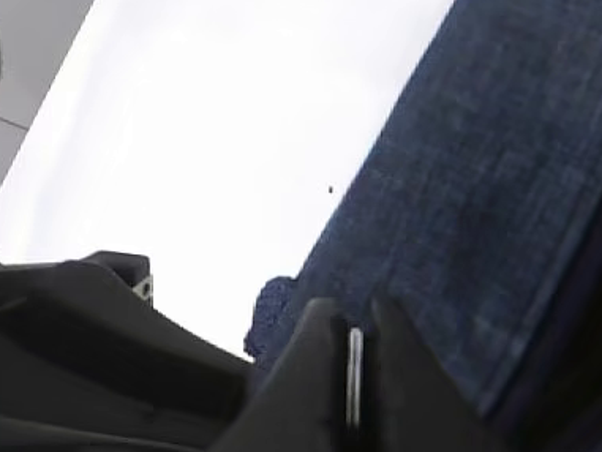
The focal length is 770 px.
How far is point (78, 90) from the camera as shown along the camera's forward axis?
72.4cm

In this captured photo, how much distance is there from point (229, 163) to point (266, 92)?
54 millimetres

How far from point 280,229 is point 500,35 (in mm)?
326

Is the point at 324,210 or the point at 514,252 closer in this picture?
the point at 514,252

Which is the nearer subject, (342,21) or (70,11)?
(342,21)

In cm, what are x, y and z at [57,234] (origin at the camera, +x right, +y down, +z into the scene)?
(-20.4, 0.7, 67.3)

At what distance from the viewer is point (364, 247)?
0.549 feet

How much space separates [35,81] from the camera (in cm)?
98.9

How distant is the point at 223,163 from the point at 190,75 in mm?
100

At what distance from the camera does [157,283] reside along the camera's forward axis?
548mm

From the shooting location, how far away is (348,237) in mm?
170

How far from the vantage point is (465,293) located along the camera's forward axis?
15.5cm

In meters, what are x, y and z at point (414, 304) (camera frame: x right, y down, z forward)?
(0.023, 0.016, 0.160)

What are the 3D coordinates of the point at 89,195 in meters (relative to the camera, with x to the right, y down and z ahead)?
(-0.173, -0.026, 0.655)

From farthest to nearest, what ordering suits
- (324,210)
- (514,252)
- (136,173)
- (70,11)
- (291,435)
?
(70,11) > (136,173) > (324,210) > (514,252) > (291,435)

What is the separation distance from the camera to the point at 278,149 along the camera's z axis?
495 millimetres

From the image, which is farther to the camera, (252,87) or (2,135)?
(2,135)

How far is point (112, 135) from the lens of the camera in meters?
0.655

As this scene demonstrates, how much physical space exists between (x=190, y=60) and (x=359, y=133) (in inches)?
8.15

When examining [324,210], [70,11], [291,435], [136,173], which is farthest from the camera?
[70,11]

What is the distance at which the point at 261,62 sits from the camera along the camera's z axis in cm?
53.5

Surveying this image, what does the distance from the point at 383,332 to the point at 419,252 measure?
0.059m

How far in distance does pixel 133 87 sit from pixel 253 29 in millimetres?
146
